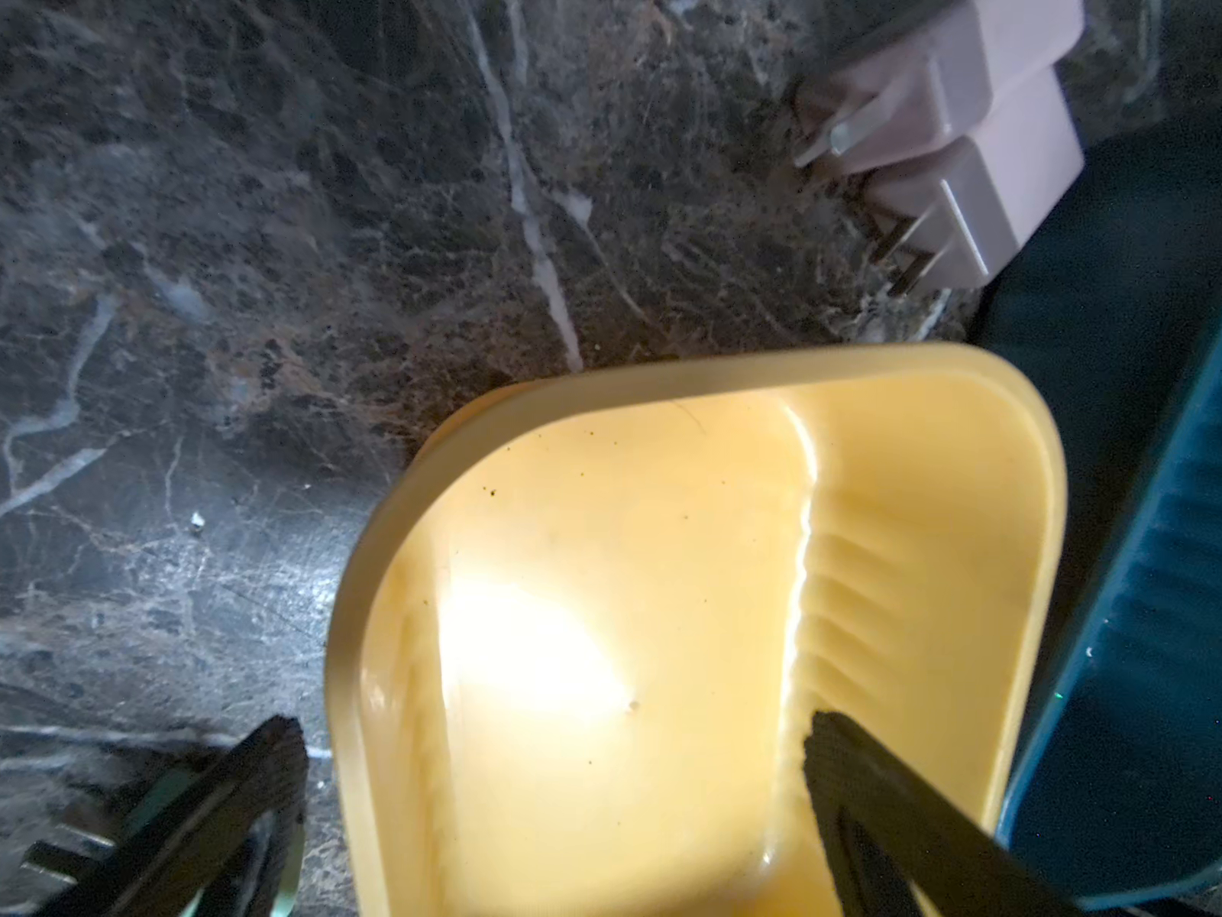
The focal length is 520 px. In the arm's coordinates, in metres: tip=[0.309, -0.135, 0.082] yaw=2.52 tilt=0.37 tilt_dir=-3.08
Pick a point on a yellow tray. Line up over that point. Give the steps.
Yellow tray: at (664, 558)
Where the gripper would land: (489, 576)
Error right in the image ≈ 0.057 m
Error up in the image ≈ -0.002 m
Image right, in the arm's axes = (cos(yaw), sin(yaw)) = (cos(2.52), sin(2.52)) = (-0.813, 0.582)
Image up, in the arm's axes = (-sin(yaw), cos(yaw)) = (-0.582, -0.813)
Move = error right × image right + error up × image up = 0.057 × (-0.813, 0.582) + (-0.002) × (-0.582, -0.813) = (-0.045, 0.035) m
New position = tip + move = (0.309, -0.135) + (-0.045, 0.035) = (0.264, -0.100) m
Length of the move = √((-0.045)² + 0.035²) = 0.057 m
Already lined up (within 0.02 m)? 0.057 ≥ 0.02, so no
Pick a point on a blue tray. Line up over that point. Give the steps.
Blue tray: at (1142, 300)
Where the gripper would land: (489, 576)
Error right in the image ≈ 0.165 m
Error up in the image ≈ 0.074 m
Image right, in the arm's axes = (cos(yaw), sin(yaw)) = (cos(2.52), sin(2.52)) = (-0.813, 0.582)
Image up, in the arm's axes = (-sin(yaw), cos(yaw)) = (-0.582, -0.813)
Move = error right × image right + error up × image up = 0.165 × (-0.813, 0.582) + 0.074 × (-0.582, -0.813) = (-0.177, 0.036) m
New position = tip + move = (0.309, -0.135) + (-0.177, 0.036) = (0.132, -0.099) m
Length of the move = √((-0.177)² + 0.036²) = 0.181 m
Already lined up (within 0.02 m)? 0.181 ≥ 0.02, so no
